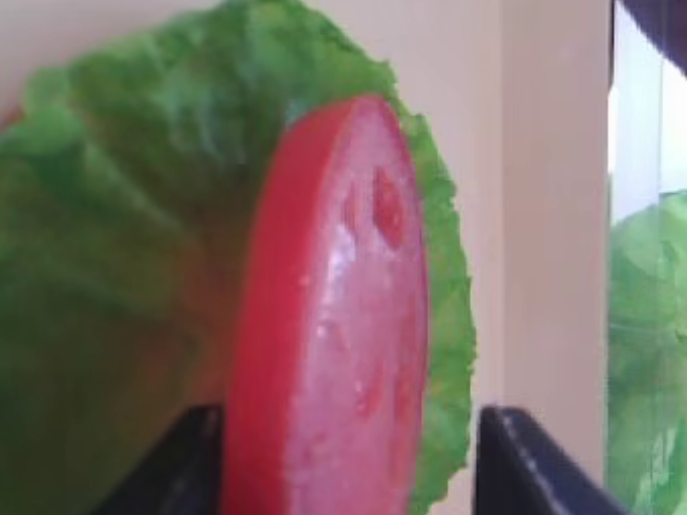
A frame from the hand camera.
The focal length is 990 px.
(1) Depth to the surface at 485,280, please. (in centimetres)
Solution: approximately 24.7 centimetres
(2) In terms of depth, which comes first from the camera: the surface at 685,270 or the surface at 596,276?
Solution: the surface at 596,276
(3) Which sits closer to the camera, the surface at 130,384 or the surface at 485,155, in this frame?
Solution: the surface at 130,384
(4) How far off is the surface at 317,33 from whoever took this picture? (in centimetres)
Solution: approximately 15.8 centimetres
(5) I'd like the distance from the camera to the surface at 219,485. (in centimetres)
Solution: approximately 10.2 centimetres
